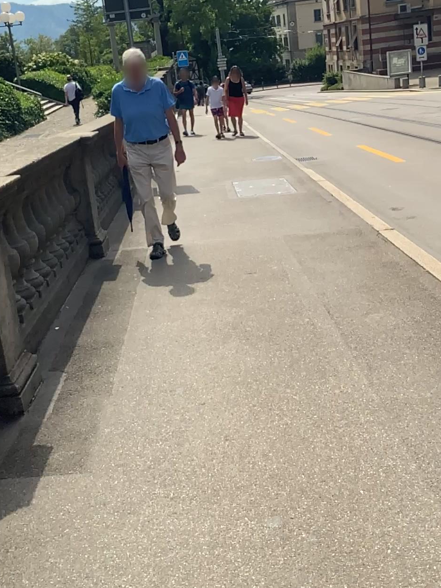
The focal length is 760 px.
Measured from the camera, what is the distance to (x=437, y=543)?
2361 mm

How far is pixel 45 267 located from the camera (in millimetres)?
4919

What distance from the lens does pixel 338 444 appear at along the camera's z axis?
118 inches

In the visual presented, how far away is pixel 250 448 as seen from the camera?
3.03 metres

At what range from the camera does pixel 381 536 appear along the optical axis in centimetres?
242

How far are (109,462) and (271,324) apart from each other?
1.63 meters

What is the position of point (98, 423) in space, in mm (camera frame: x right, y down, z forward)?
(-527, 555, 3339)

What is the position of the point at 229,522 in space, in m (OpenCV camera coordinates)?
(0.03, 0.74, 2.56)

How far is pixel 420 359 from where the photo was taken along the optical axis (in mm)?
3718

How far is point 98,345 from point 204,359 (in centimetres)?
68

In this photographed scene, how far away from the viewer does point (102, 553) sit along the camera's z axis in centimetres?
244

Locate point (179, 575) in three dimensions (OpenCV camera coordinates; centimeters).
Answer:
(-12, 82, 231)

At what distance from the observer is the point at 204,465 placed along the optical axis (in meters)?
2.93

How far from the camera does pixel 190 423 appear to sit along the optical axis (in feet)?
10.8
